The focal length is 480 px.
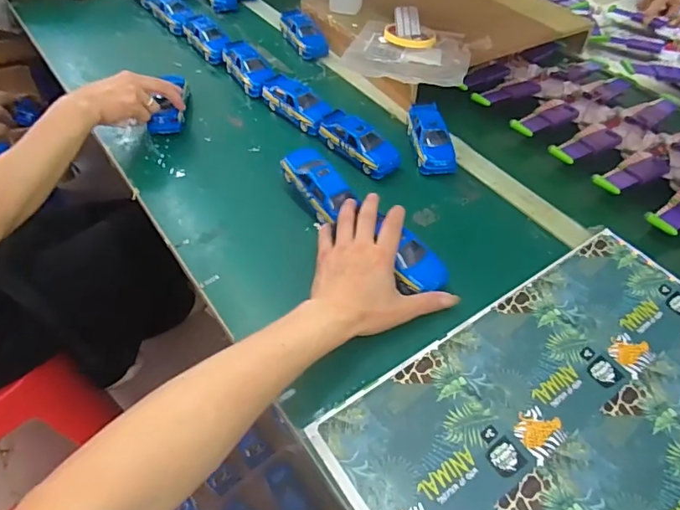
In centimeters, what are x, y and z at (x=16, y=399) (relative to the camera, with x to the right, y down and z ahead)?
(-48.9, 22.0, 76.7)

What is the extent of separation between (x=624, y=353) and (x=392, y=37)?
0.60 meters

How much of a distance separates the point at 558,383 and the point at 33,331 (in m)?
0.71

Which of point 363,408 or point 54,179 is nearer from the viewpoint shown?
point 363,408

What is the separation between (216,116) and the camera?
29.92 inches

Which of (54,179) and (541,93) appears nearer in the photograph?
(54,179)

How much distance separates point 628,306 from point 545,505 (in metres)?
0.26

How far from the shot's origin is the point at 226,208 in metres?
0.64

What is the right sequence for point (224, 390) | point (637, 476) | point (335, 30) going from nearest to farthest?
1. point (224, 390)
2. point (637, 476)
3. point (335, 30)

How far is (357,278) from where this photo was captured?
489mm

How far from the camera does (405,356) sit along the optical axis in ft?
1.60

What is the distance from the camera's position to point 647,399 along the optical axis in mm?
456

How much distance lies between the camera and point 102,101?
61.7 cm

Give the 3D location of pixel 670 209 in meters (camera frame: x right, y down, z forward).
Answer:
(0.428, -0.059, 0.601)

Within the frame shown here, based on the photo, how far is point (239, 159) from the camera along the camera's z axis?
695mm

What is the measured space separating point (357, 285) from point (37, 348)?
21.60 inches

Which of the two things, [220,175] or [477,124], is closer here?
[220,175]

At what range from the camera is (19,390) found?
2.518 feet

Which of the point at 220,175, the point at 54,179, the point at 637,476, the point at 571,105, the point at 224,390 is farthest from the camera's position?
the point at 571,105

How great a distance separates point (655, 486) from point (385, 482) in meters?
0.23

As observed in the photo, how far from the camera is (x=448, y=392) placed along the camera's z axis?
1.514 ft

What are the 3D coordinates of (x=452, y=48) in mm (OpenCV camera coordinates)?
(185, -336, 779)

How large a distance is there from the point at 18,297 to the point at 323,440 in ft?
1.66
